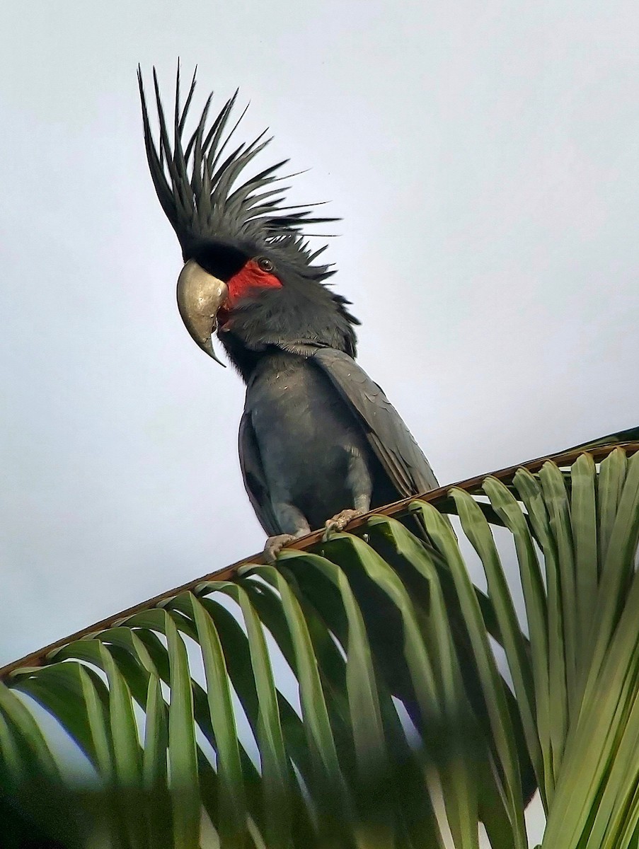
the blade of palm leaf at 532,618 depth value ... 99.2 centimeters
